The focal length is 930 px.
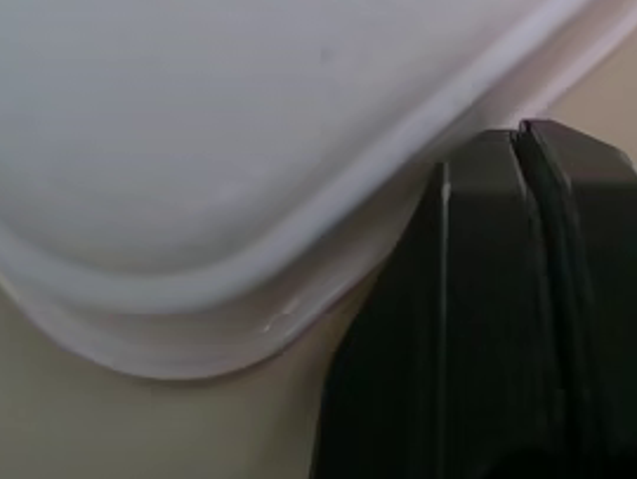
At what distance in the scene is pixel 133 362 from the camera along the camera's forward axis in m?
0.10

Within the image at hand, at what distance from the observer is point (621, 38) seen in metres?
0.11

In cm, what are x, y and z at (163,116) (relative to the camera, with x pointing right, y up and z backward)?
(-1.3, 1.0, -8.0)

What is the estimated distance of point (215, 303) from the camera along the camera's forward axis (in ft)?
0.26

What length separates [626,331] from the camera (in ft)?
0.20

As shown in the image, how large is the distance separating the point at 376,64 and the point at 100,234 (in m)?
0.03

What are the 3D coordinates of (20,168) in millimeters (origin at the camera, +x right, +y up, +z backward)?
(-24, 6, -79)

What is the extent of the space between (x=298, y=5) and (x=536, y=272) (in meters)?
0.04

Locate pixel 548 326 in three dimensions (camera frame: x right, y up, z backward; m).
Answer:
(0.015, -0.006, -0.061)

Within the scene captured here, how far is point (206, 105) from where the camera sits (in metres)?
0.08

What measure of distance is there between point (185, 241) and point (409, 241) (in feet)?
0.06

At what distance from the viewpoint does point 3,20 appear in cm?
8.5

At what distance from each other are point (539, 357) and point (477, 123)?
33 millimetres

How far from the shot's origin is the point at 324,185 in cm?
7.8

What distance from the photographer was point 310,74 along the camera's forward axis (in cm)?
8.2

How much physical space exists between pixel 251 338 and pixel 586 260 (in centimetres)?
3.8

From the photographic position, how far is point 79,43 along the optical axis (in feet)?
0.27
